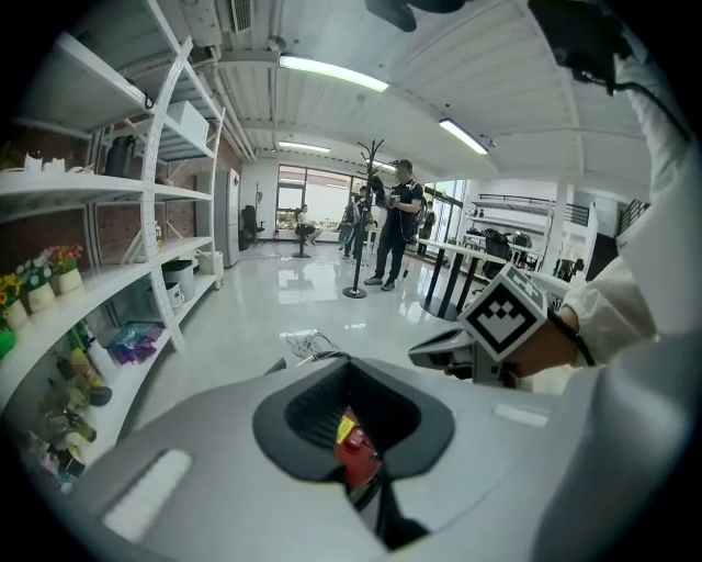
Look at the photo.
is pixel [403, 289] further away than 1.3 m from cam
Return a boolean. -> True
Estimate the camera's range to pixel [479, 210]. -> 3.21 m.
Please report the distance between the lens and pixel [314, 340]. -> 1.12 m.
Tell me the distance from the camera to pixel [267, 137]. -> 3.07 m.
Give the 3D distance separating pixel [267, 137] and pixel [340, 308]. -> 4.50 m.
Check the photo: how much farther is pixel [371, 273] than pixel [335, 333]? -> 1.57 m.
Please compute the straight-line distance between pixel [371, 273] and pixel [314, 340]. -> 1.88 m.
